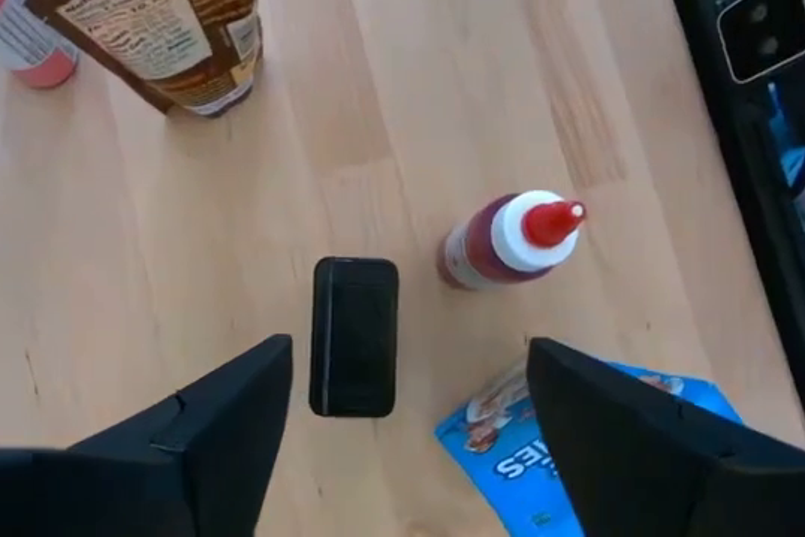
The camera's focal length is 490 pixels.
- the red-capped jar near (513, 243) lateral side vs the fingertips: right
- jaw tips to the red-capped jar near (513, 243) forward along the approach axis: 0.064 metres
